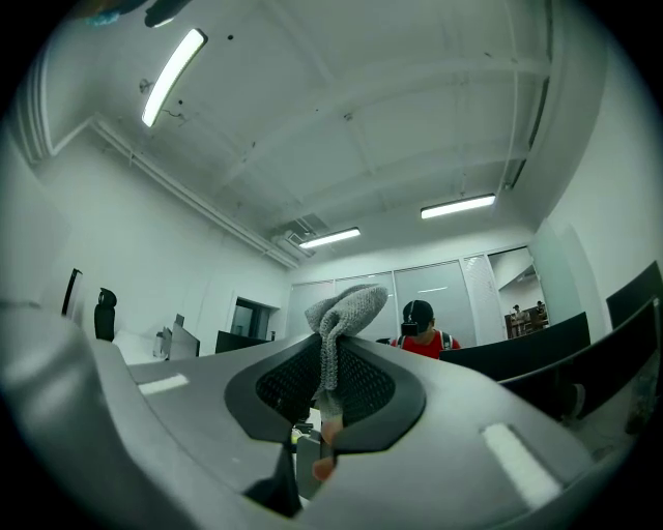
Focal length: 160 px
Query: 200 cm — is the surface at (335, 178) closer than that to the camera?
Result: No
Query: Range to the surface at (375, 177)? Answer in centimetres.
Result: Approximately 235.4 cm.
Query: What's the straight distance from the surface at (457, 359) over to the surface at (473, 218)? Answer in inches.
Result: Close to 122.8 in.
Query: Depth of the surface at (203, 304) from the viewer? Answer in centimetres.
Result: About 205.8 cm.
